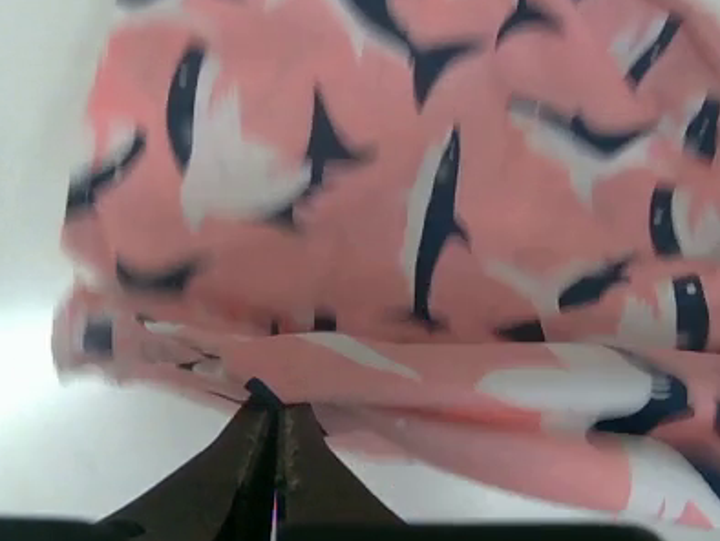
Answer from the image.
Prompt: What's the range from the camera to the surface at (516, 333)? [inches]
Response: Approximately 17.8 inches

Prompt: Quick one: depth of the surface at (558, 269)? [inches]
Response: Approximately 18.6 inches

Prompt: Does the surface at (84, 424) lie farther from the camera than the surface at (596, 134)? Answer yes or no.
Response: No

